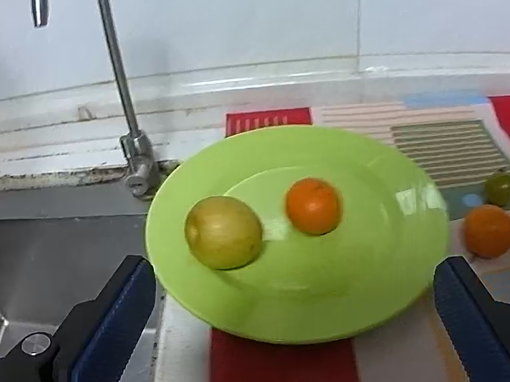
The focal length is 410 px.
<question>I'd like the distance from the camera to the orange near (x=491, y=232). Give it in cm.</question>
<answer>25.2 cm</answer>
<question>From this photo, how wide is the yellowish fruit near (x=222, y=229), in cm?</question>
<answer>4.9 cm</answer>
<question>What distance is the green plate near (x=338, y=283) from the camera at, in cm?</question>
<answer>25.4 cm</answer>
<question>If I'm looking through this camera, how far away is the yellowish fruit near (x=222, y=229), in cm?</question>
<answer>24.6 cm</answer>
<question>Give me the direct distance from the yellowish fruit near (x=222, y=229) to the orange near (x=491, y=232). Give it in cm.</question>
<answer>17.7 cm</answer>
